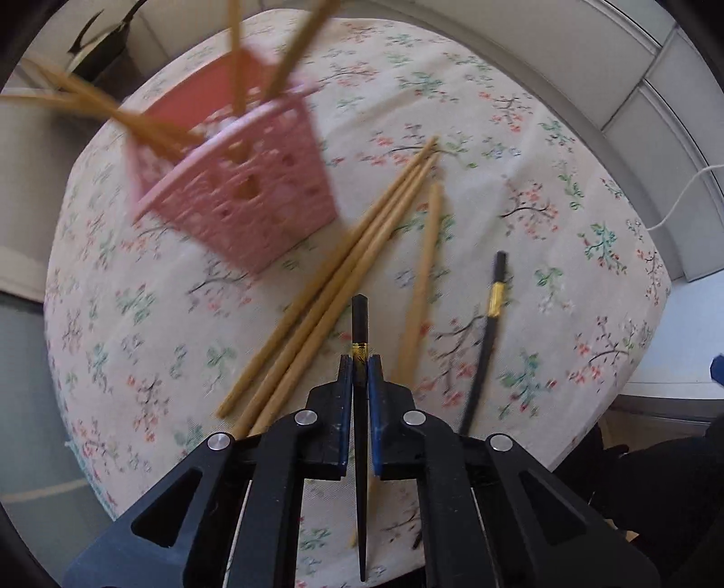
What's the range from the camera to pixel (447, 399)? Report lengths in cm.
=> 15.5 cm
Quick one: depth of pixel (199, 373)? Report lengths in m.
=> 0.165 m
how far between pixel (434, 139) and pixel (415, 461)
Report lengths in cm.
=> 21.8 cm
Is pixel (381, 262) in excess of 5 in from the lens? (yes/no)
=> yes
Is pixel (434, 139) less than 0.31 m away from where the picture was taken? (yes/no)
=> yes
